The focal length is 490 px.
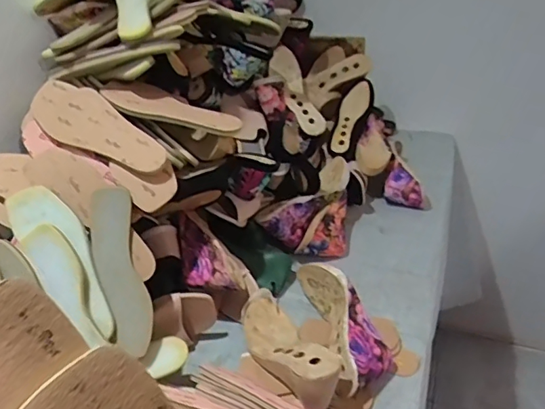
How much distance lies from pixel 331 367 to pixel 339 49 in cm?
95.3

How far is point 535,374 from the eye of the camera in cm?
160.4

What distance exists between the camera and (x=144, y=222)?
0.816 m

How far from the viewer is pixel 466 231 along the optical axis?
58.68 inches

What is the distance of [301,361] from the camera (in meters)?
0.651

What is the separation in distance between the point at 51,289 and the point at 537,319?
1.543 meters

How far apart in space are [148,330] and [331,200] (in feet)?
1.463

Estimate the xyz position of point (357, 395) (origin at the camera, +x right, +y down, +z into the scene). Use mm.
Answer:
(119, 266, 689)

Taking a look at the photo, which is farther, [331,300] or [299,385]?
[331,300]

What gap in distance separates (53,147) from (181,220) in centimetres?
23.0

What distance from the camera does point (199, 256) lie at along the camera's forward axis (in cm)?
80.4

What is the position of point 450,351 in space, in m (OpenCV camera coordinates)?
(0.600, 0.494, 1.665)

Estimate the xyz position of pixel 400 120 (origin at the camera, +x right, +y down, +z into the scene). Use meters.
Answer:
(0.363, -0.238, 1.403)

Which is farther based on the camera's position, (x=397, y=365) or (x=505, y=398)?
(x=505, y=398)

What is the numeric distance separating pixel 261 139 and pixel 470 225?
82.8 cm

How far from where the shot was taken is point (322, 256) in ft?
3.078

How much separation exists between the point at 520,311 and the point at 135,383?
1.640 meters

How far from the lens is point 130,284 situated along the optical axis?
69.3cm

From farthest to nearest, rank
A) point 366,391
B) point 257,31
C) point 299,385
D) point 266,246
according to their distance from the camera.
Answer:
point 257,31 → point 266,246 → point 366,391 → point 299,385

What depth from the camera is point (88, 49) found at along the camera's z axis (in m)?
0.797

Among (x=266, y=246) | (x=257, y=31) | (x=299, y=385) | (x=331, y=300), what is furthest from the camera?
(x=257, y=31)

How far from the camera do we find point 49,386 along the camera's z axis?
0.732 feet

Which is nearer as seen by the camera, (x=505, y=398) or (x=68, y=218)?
(x=68, y=218)
